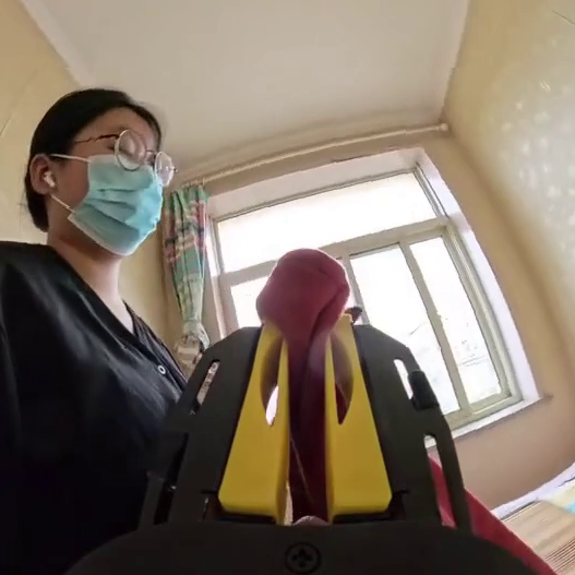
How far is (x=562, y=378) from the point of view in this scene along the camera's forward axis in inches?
62.97

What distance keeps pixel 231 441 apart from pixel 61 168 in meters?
0.388

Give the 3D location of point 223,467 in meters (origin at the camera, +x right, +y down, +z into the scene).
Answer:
(-0.016, 0.041, 0.062)

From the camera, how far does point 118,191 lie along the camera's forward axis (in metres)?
0.317

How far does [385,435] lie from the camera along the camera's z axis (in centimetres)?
6.8

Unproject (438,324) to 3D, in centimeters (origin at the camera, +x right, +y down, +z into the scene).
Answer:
(116.1, 26.7, 217.1)

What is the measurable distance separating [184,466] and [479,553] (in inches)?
2.61

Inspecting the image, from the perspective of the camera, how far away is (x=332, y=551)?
0.040 meters

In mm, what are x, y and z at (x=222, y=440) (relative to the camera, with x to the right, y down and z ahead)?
(-17, 37, 69)

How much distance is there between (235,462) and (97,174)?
1.178 feet

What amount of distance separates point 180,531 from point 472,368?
2.463 metres

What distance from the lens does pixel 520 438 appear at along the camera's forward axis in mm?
1501

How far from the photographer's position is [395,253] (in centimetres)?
248.9

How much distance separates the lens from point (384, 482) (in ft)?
0.186

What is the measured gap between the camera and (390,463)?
0.200 feet

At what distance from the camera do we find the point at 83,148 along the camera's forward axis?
300mm
